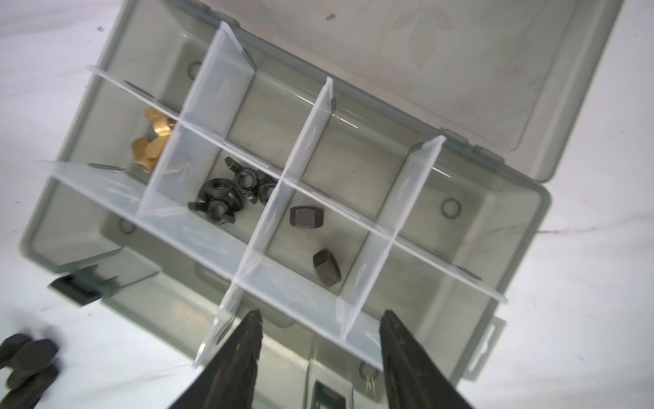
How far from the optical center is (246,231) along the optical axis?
19.1 centimetres

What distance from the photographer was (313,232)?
188 mm

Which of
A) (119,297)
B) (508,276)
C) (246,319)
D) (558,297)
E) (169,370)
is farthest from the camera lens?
(169,370)

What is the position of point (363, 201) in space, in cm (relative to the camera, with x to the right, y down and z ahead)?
(3.4, 0.1, 18.6)

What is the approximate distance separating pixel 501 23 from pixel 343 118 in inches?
5.53

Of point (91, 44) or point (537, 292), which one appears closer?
point (537, 292)

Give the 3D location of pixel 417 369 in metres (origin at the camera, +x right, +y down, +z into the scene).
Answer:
(0.028, 0.046, 0.067)

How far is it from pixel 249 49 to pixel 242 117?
0.050 metres

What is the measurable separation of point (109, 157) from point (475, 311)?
0.950 ft

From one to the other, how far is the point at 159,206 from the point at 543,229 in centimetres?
28.7

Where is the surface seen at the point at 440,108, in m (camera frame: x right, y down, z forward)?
(0.095, -0.068, 0.183)

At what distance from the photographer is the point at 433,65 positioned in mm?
182

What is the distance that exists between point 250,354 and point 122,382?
215 mm

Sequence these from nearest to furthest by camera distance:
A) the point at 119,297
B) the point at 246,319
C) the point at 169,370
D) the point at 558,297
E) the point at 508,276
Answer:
the point at 246,319, the point at 508,276, the point at 119,297, the point at 558,297, the point at 169,370

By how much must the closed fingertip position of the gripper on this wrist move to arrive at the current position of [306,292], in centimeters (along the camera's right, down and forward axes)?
(-1.1, 1.2, 7.0)

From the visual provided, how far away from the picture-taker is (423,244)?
0.183 meters

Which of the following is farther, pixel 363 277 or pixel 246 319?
pixel 363 277

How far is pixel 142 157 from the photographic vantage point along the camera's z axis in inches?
7.25

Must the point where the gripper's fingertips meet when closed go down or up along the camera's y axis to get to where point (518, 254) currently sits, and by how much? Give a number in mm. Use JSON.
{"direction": "up", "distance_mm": 21}

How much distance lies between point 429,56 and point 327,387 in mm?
253

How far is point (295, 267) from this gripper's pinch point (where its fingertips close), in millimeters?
97

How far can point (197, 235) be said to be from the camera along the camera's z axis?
0.160 m

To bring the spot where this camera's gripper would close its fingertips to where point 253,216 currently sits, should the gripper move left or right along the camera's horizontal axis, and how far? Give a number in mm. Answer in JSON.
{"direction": "left", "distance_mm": 56}

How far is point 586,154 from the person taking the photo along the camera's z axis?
178mm

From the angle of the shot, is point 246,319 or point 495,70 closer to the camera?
point 246,319

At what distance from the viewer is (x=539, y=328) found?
0.591ft

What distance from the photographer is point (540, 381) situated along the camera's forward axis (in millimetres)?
180
